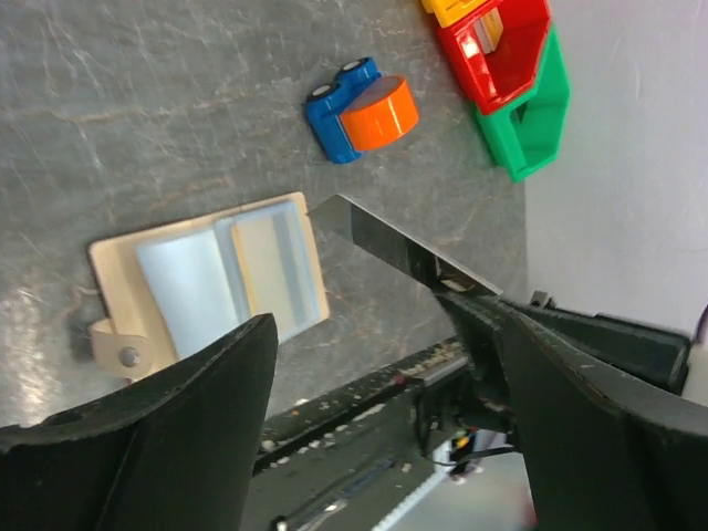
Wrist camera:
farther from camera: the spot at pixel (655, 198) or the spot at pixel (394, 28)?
the spot at pixel (655, 198)

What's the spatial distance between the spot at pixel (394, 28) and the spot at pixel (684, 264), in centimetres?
53.0 centimetres

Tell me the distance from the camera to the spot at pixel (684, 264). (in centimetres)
65.3 centimetres

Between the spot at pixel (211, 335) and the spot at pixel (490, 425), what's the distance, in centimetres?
35.9 centimetres

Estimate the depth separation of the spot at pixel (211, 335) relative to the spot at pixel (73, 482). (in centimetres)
24.9 centimetres

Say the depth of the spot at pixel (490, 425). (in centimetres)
53.2 centimetres

